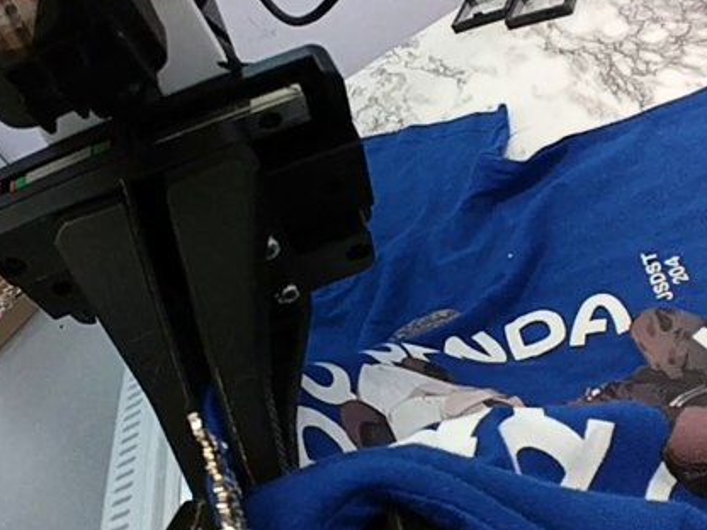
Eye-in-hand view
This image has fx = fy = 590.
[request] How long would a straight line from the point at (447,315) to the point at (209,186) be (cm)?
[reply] About 20.7 centimeters
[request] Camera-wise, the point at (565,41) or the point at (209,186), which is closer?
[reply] The point at (209,186)
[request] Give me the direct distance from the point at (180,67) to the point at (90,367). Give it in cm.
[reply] About 41.2 centimeters
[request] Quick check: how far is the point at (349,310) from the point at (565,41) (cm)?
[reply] About 29.8 centimeters
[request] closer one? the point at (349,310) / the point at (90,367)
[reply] The point at (349,310)
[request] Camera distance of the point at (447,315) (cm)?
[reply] About 30.8 centimeters
